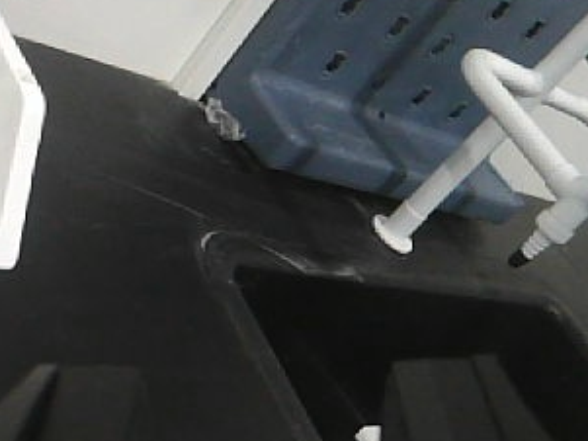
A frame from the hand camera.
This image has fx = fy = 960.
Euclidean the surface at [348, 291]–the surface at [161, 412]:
26.8 centimetres
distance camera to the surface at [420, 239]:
91.4 centimetres
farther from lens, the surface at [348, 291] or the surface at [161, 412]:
the surface at [348, 291]
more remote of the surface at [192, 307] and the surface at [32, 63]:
the surface at [32, 63]
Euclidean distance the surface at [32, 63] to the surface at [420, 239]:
40.3 centimetres
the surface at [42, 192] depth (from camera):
58.3 centimetres
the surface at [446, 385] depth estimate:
10.6 centimetres
